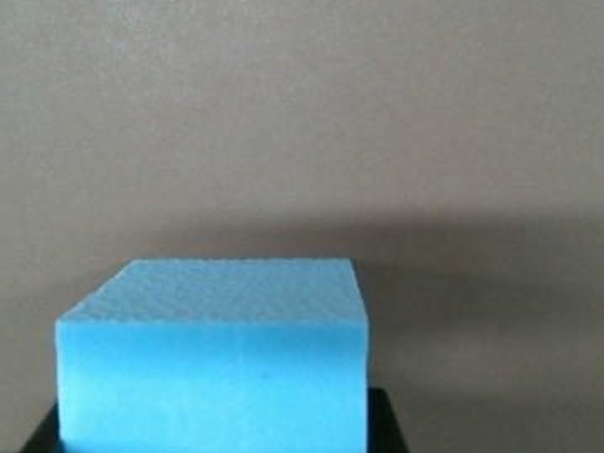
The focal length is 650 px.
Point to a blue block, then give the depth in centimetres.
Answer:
(x=212, y=421), 12 cm
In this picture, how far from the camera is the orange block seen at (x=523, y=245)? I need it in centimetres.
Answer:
not visible
